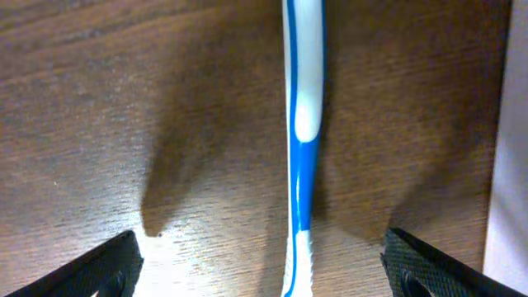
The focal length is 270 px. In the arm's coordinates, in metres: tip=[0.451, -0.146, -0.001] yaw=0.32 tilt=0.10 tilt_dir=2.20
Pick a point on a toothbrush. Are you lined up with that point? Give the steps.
Toothbrush: pixel (303, 11)
Where the gripper would land: (263, 233)
Gap right in the image ~ 0.010 m
Gap up in the image ~ 0.074 m
Image right, in the arm's axes = (cos(yaw), sin(yaw)) = (cos(0.32), sin(0.32)) = (0.949, 0.315)
Image up, in the arm's axes = (-sin(yaw), cos(yaw)) = (-0.315, 0.949)
Move = gap right * image right + gap up * image up = 0.010 * (0.949, 0.315) + 0.074 * (-0.315, 0.949) = (-0.014, 0.073) m
Goal = tip + move = (0.451, -0.146) + (-0.014, 0.073) = (0.437, -0.073) m
Distance to move = sqrt((-0.014)**2 + 0.073**2) = 0.074 m
Lined up (within 0.02 m)? 0.074 >= 0.02, so no
